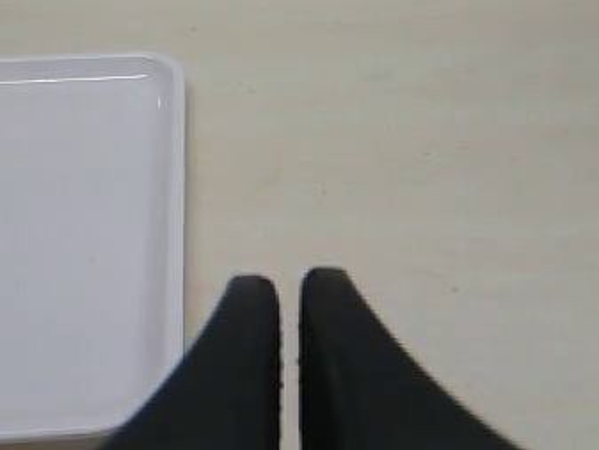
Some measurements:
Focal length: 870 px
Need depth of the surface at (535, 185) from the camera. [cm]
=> 41.0 cm
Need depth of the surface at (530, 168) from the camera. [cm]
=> 42.0 cm
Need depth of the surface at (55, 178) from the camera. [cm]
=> 40.3 cm
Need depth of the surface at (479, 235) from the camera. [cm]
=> 38.2 cm
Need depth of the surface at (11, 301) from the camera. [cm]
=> 34.6 cm
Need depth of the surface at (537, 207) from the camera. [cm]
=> 39.9 cm
